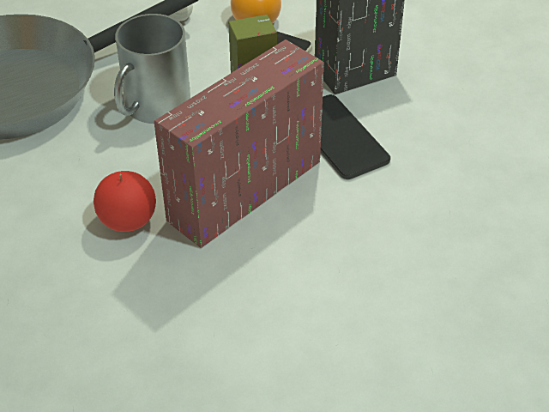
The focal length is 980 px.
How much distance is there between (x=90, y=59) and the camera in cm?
134.3

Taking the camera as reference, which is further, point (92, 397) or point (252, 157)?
point (252, 157)

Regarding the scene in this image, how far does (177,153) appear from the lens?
3.510ft

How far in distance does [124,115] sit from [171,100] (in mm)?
75

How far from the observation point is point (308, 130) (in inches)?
47.07

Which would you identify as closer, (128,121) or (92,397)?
(92,397)

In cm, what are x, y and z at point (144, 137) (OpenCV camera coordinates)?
(-17.1, -9.0, 129.1)

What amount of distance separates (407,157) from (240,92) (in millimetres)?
272

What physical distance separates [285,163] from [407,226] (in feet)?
0.544

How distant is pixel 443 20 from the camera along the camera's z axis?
57.88 inches

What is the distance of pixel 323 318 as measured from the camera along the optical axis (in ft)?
3.561

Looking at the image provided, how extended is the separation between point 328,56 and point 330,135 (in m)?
0.120

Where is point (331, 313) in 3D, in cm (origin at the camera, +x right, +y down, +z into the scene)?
(6.3, 12.0, 108.9)

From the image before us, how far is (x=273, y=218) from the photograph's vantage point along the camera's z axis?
1.190m

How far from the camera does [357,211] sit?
1197 millimetres

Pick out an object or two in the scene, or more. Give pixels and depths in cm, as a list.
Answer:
- mug [151,73]: 124.9 cm
- box [240,141]: 110.0 cm
- pan [15,72]: 138.0 cm
- phone [348,142]: 127.2 cm

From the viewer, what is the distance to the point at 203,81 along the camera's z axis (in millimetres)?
1371

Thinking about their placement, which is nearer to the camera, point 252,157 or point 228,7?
point 252,157
